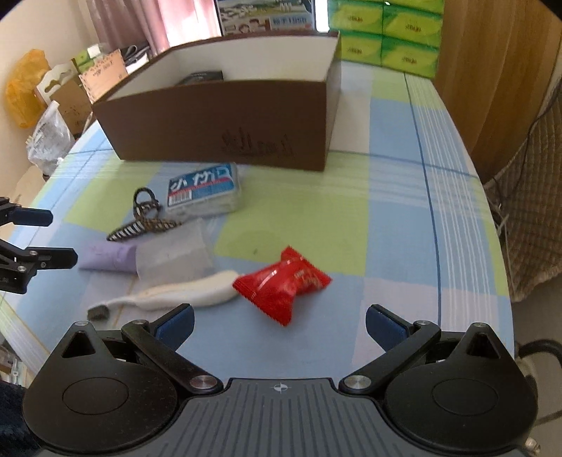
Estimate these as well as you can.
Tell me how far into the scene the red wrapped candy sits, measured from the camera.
7.7 inches
